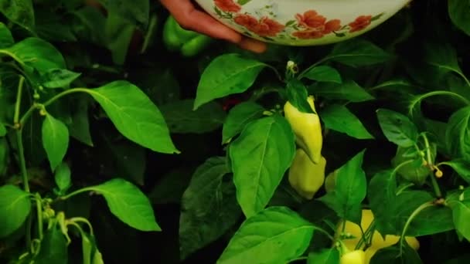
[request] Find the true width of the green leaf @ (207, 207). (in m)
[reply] around 0.077 metres
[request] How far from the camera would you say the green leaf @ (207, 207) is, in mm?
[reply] around 1642 millimetres
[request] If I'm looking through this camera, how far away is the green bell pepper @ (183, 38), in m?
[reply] around 1.800 metres
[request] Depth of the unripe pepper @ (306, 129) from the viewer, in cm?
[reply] around 153.1 centimetres
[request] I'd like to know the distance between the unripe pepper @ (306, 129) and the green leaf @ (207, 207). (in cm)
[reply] around 19.2 centimetres
